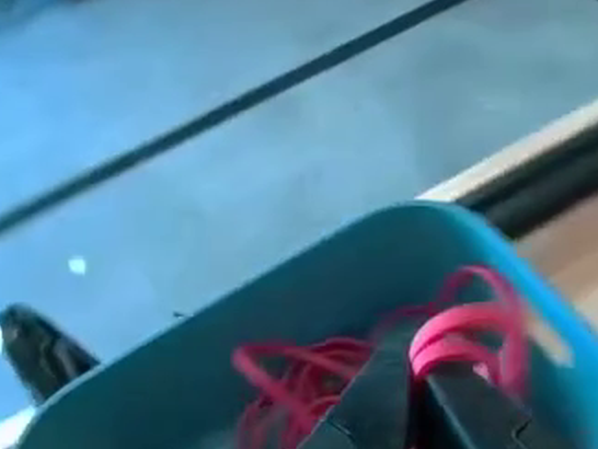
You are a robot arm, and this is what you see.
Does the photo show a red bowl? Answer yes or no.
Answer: no
